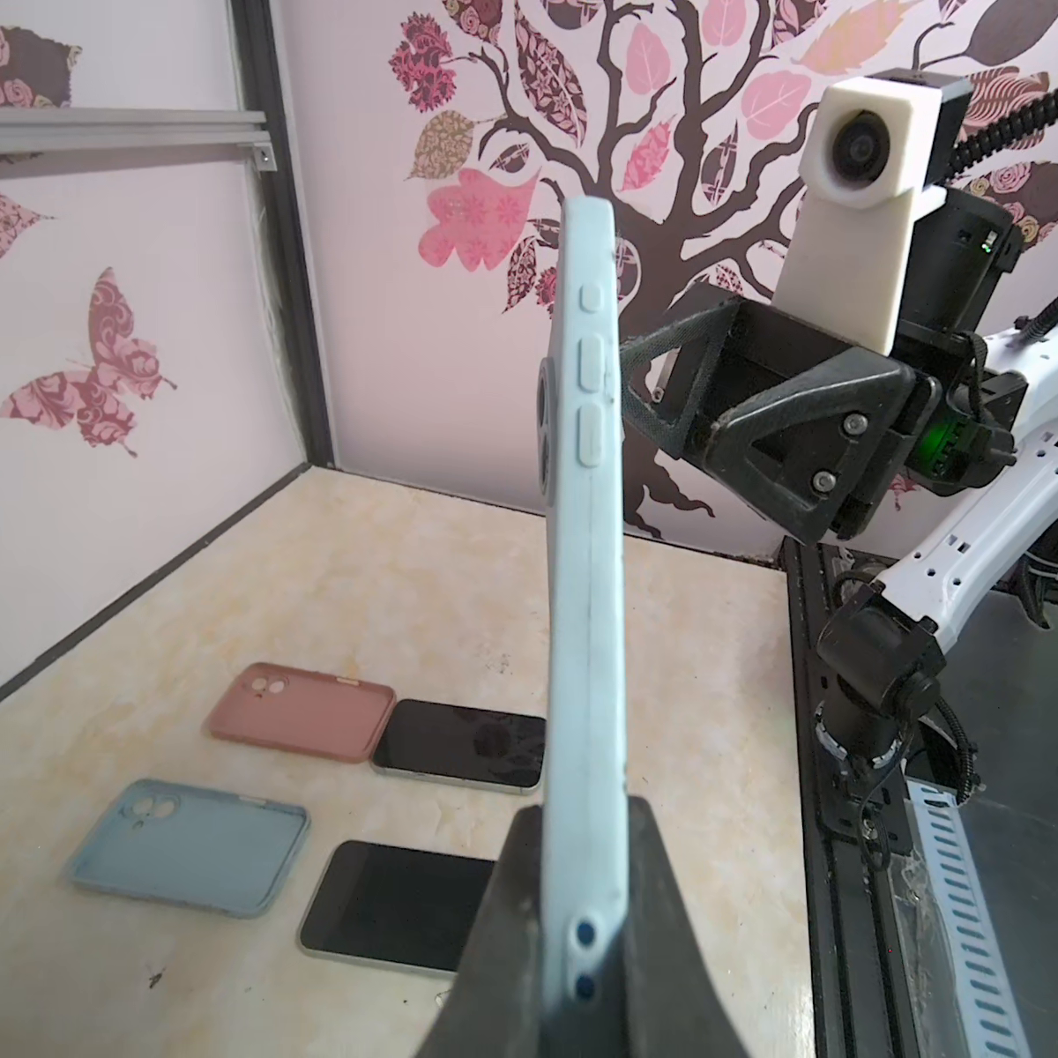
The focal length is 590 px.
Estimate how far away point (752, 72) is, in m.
0.607
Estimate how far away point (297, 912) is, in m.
0.410
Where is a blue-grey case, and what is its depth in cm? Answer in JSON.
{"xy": [189, 846], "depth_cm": 44.0}
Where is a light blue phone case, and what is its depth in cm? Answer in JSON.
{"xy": [583, 861], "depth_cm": 6.8}
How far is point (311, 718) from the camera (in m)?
0.535
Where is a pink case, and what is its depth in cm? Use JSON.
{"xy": [324, 714], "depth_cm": 54.0}
